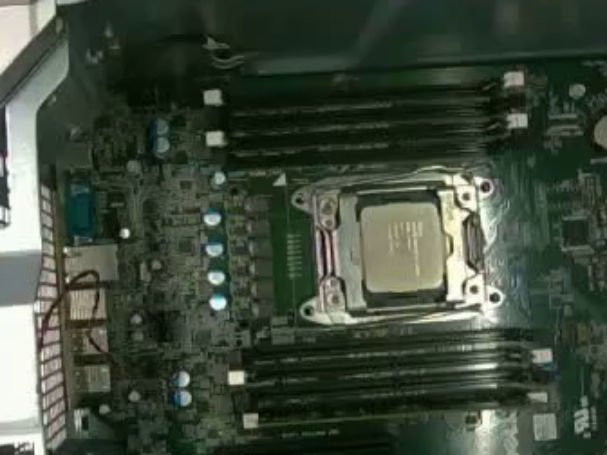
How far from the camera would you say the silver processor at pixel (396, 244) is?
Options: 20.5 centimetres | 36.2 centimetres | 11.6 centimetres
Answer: 36.2 centimetres
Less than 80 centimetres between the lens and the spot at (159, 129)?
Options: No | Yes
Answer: Yes
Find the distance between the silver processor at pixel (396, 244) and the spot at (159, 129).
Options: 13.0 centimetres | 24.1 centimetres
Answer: 13.0 centimetres
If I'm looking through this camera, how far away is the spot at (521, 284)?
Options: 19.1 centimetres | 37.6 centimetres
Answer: 37.6 centimetres
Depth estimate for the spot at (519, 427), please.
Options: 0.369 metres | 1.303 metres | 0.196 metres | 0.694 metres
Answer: 0.369 metres
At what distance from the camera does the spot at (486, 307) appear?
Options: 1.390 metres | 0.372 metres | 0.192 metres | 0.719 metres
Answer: 0.372 metres
